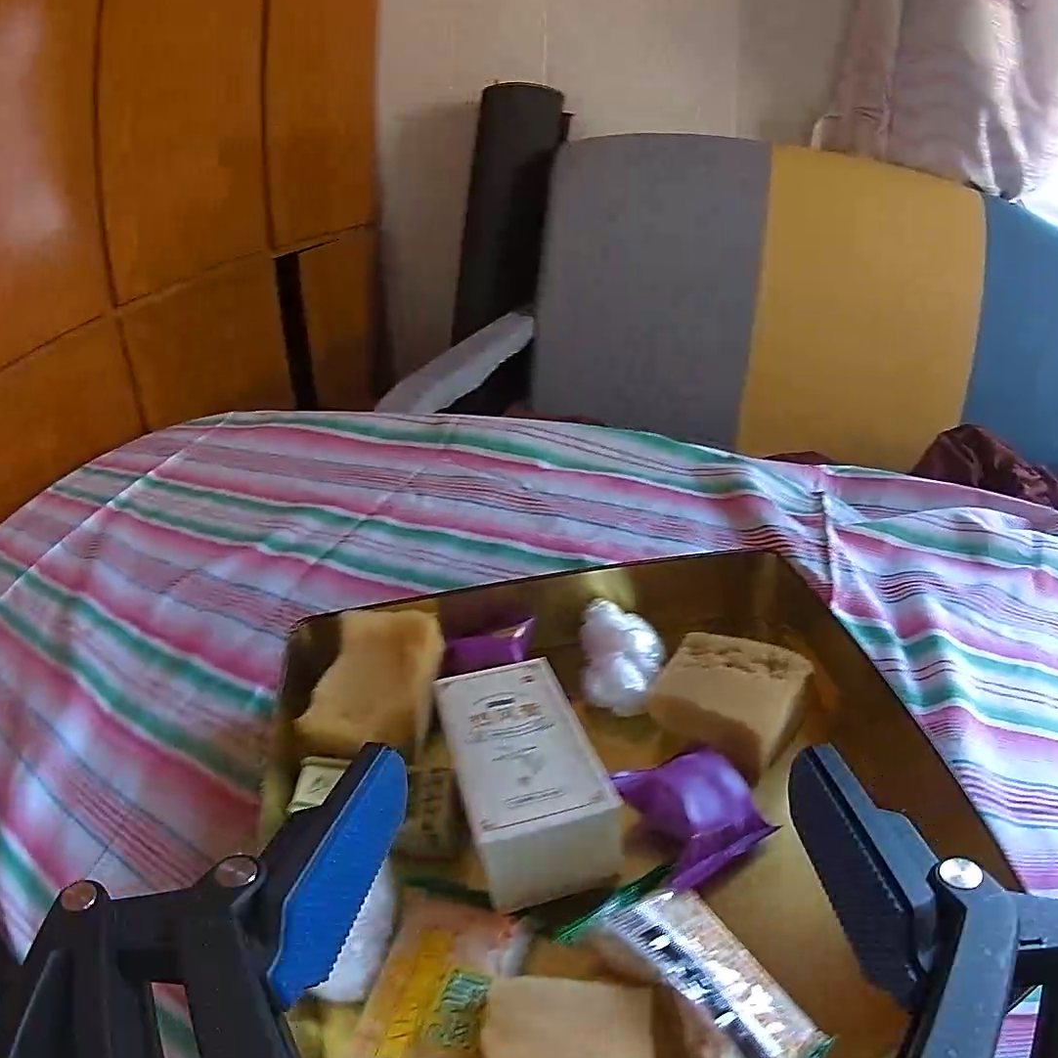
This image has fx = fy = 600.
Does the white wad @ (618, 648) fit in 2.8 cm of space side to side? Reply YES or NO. NO
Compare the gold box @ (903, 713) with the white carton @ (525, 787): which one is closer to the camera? The white carton is nearer.
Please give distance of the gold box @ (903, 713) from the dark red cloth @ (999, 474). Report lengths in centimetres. Somewhere around 56.7 cm.
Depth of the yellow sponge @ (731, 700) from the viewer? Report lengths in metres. About 0.267 m.
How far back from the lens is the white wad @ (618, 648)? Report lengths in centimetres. Estimated at 30.3 cm.
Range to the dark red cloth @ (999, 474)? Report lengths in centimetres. 62.9 cm.
